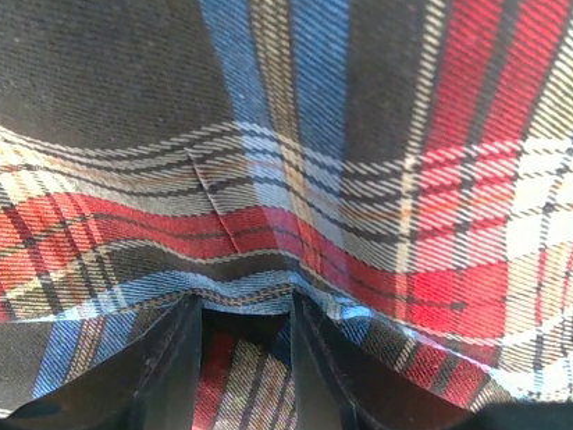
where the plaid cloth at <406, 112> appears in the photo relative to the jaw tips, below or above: above
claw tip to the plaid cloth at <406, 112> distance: 8.0 cm
